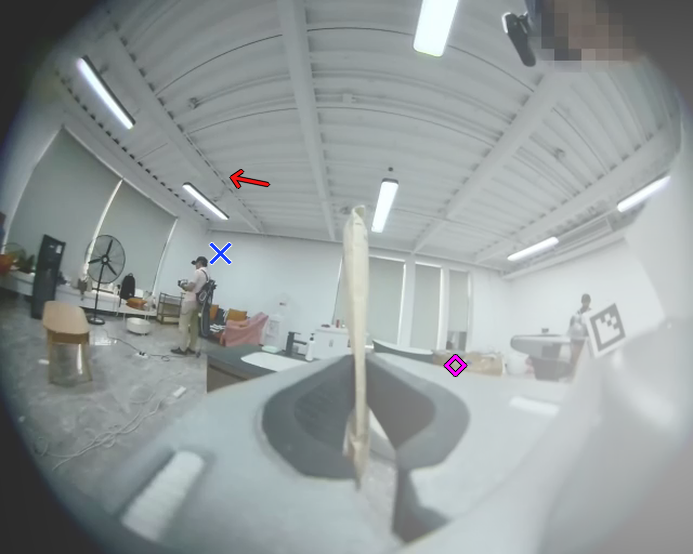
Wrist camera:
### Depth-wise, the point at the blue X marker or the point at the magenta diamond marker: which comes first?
The point at the magenta diamond marker.

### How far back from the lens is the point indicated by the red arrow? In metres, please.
2.11 metres.

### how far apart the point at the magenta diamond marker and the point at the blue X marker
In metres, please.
5.97 metres.

